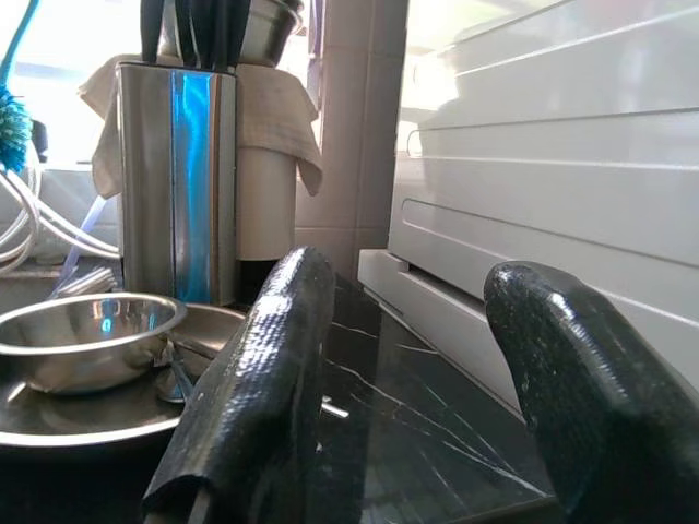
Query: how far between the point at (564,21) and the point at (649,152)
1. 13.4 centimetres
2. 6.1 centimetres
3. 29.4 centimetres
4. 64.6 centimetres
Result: 1
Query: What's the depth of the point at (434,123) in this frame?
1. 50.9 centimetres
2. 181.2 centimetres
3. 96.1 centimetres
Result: 1
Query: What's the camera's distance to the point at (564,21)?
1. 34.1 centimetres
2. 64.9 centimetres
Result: 1
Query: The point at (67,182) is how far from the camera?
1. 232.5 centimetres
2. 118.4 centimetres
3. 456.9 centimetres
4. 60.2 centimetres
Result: 4
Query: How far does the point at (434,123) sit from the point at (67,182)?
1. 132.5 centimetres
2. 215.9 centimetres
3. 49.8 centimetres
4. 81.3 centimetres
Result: 3
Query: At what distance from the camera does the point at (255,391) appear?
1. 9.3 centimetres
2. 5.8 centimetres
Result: 2
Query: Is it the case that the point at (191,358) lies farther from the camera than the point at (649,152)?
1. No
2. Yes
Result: 2
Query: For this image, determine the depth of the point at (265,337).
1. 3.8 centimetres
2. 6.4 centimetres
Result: 2
